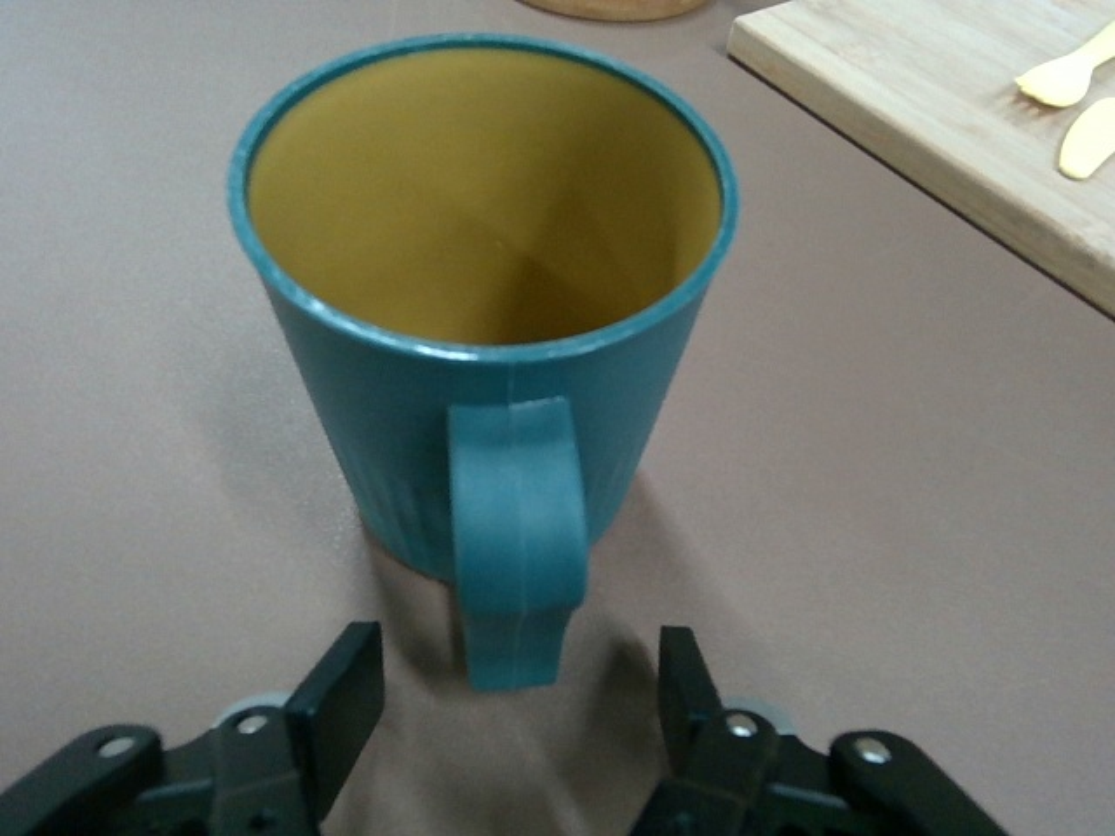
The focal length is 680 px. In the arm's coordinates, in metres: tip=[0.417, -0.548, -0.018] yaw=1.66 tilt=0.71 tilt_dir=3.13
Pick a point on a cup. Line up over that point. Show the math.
Cup: at (479, 296)
Going straight down, the gripper lands at: (520, 680)
Error right in the picture ≈ -0.014 m
Error up in the picture ≈ 0.089 m
Picture right, in the arm's axes = (cos(yaw), sin(yaw)) = (cos(1.66), sin(1.66)) = (-0.089, 0.996)
Picture up, in the arm's axes = (-sin(yaw), cos(yaw)) = (-0.996, -0.089)
Move = error right × picture right + error up × picture up = -0.014 × (-0.089, 0.996) + 0.089 × (-0.996, -0.089) = (-0.087, -0.022) m
Target = tip + move = (0.417, -0.548) + (-0.087, -0.022) = (0.330, -0.570) m
Distance to move = √((-0.087)² + (-0.022)²) = 0.090 m
Lined up to begin with (within 0.02 m)? 0.090 ≥ 0.02, so no
